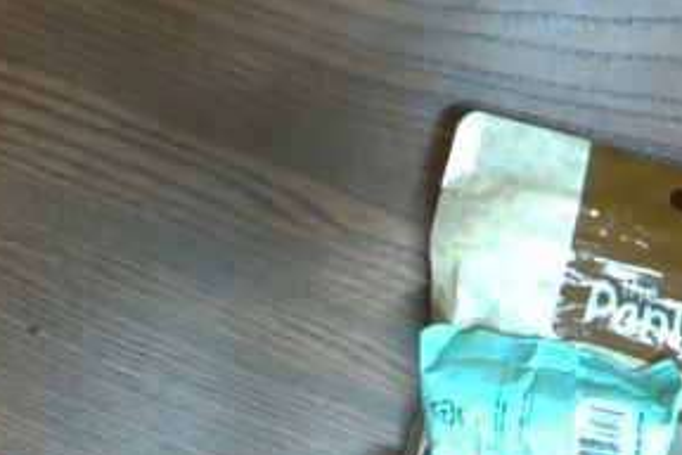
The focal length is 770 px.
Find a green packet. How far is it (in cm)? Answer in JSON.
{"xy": [550, 418], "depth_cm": 23.6}
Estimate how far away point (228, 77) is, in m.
0.274
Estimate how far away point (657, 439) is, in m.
0.228
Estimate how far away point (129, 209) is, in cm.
28.4
